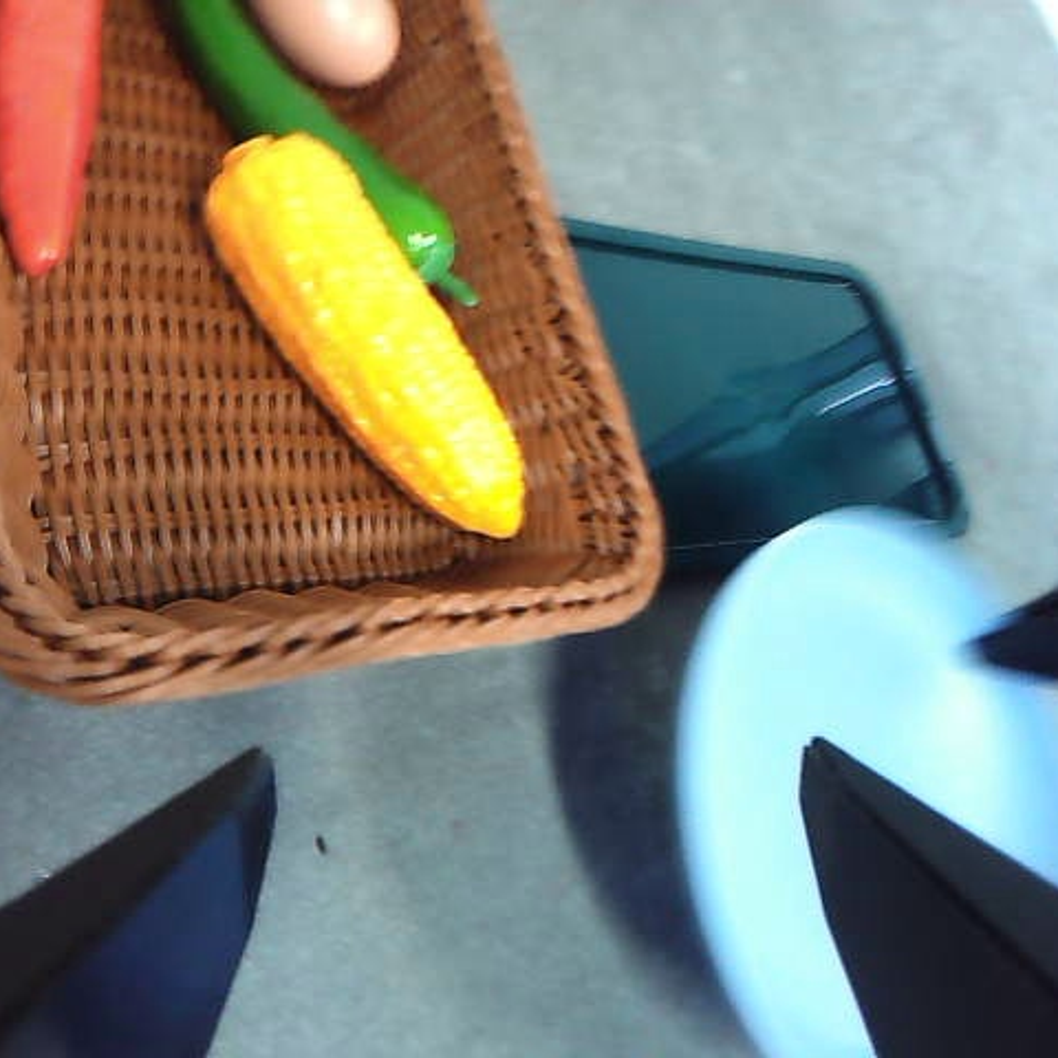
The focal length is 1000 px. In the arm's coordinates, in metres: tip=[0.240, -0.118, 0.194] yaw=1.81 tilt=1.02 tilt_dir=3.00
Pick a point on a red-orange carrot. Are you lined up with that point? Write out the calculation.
Red-orange carrot: at (42, 113)
Spot straight below the gripper: (178, 969)
Gap right in the picture: about -0.090 m
Gap up in the picture: about 0.205 m
Picture right, in the arm's axes = (cos(yaw), sin(yaw)) = (cos(1.81), sin(1.81)) = (-0.237, 0.972)
Picture up, in the arm's axes = (-sin(yaw), cos(yaw)) = (-0.972, -0.237)
Move = gap right * picture right + gap up * picture up = -0.090 * (-0.237, 0.972) + 0.205 * (-0.972, -0.237) = (-0.178, -0.136) m
Target = tip + move = (0.240, -0.118) + (-0.178, -0.136) = (0.062, -0.254) m
Length of the move = sqrt((-0.178)^2 + (-0.136)^2) = 0.224 m
Lined up (within 0.02 m)? 0.224 >= 0.02, so no
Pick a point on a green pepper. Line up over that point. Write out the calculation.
Green pepper: at (294, 113)
Spot straight below the gripper: (178, 969)
Gap right in the picture: about -0.024 m (measured parallel to the ground, though from here the point appears right of the landing spot)
Gap up in the picture: about 0.255 m
Picture right, in the arm's axes = (cos(yaw), sin(yaw)) = (cos(1.81), sin(1.81)) = (-0.237, 0.972)
Picture up, in the arm's axes = (-sin(yaw), cos(yaw)) = (-0.972, -0.237)
Move = gap right * picture right + gap up * picture up = -0.024 * (-0.237, 0.972) + 0.255 * (-0.972, -0.237) = (-0.242, -0.084) m
Target = tip + move = (0.240, -0.118) + (-0.242, -0.084) = (-0.002, -0.202) m
Length of the move = sqrt((-0.242)^2 + (-0.084)^2) = 0.256 m
Lined up already (within 0.02 m)? 0.256 >= 0.02, so no
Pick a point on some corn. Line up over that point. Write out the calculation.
Corn: at (373, 331)
Spot straight below the gripper: (178, 969)
Gap right in the picture: about 0.008 m
Gap up in the picture: about 0.166 m
Picture right, in the arm's axes = (cos(yaw), sin(yaw)) = (cos(1.81), sin(1.81)) = (-0.237, 0.972)
Picture up, in the arm's axes = (-sin(yaw), cos(yaw)) = (-0.972, -0.237)
Move = gap right * picture right + gap up * picture up = 0.008 * (-0.237, 0.972) + 0.166 * (-0.972, -0.237) = (-0.163, -0.032) m
Target = tip + move = (0.240, -0.118) + (-0.163, -0.032) = (0.077, -0.150) m
Length of the move = sqrt((-0.163)^2 + (-0.032)^2) = 0.166 m
Lined up already (within 0.02 m)? 0.166 >= 0.02, so no
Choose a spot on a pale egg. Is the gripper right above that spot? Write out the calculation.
Pale egg: at (329, 34)
Spot straight below the gripper: (178, 969)
Gap right in the picture: about -0.019 m (measured parallel to the ground, though from here the point appears right of the landing spot)
Gap up in the picture: about 0.295 m
Picture right, in the arm's axes = (cos(yaw), sin(yaw)) = (cos(1.81), sin(1.81)) = (-0.237, 0.972)
Picture up, in the arm's axes = (-sin(yaw), cos(yaw)) = (-0.972, -0.237)
Move = gap right * picture right + gap up * picture up = -0.019 * (-0.237, 0.972) + 0.295 * (-0.972, -0.237) = (-0.282, -0.088) m
Target = tip + move = (0.240, -0.118) + (-0.282, -0.088) = (-0.042, -0.206) m
Length of the move = sqrt((-0.282)^2 + (-0.088)^2) = 0.295 m
Lined up (within 0.02 m)? 0.295 >= 0.02, so no
